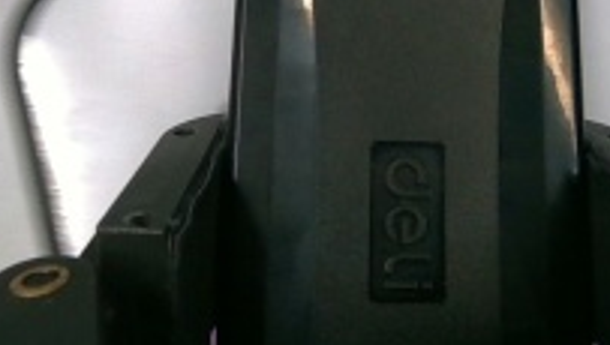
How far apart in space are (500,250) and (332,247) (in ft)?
0.064

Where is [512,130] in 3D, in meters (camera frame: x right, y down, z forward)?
(0.025, -0.005, 0.078)

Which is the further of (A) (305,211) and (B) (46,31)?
(B) (46,31)

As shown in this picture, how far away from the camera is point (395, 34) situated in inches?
3.14

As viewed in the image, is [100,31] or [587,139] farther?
[100,31]

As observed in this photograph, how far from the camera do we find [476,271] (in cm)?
7.6

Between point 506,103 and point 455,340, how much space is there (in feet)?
0.094

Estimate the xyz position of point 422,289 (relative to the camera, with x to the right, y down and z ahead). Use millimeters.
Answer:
(14, 13, 76)

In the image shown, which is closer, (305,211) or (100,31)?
(305,211)

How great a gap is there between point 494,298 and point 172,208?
0.038m

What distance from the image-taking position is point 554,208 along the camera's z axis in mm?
77

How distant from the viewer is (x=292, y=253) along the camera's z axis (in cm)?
7.7

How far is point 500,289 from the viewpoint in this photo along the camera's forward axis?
0.076 meters

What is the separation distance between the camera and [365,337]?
7.6 cm

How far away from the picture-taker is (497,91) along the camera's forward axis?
79mm

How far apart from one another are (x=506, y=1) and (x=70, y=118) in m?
0.079

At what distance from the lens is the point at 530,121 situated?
0.257 ft

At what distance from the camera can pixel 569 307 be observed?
7.6 centimetres

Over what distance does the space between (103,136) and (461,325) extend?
7.3 cm

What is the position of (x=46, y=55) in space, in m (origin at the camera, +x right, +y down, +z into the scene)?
(-0.047, -0.022, 0.120)

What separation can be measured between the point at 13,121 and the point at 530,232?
0.305 feet
